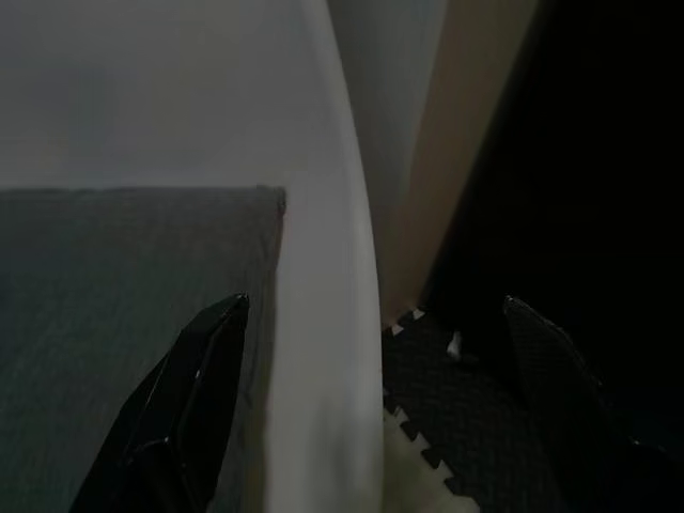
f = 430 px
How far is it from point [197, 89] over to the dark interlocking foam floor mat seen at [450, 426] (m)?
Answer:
0.663 m
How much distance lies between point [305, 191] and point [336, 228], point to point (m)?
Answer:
0.050 m
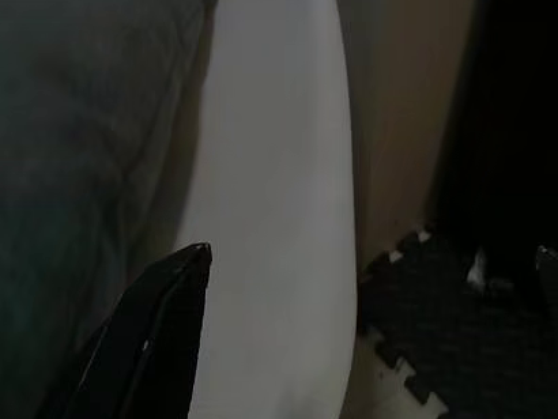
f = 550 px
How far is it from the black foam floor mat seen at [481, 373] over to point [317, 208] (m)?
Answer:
0.475 m
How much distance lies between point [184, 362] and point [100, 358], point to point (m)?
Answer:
0.018 m
